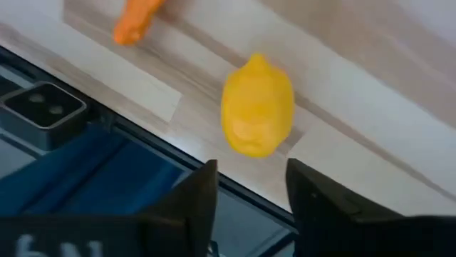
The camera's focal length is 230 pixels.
### If this photo were printed on thin paper and held up to a light, would the orange pepper seen at (143, 11) look to the right or left of the yellow lemon when seen from the front?
Left

### To place a cup beside the yellow lemon on the side away from the orange pepper seen at (143, 11), should it go left or right of the yellow lemon in the image?
Right

